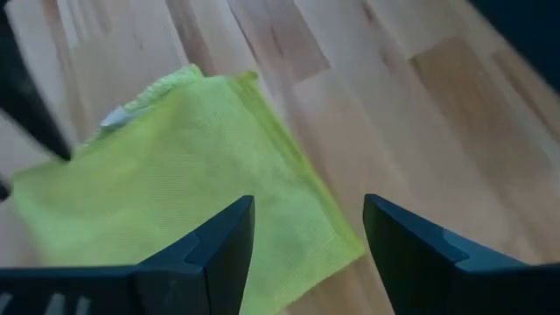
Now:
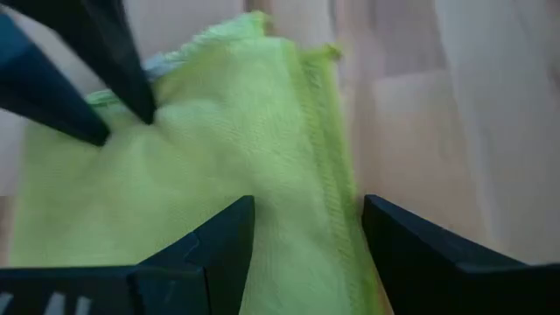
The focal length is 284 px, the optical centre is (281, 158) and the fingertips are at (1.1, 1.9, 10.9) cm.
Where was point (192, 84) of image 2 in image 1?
[165, 121]
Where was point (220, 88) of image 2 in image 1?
[191, 118]
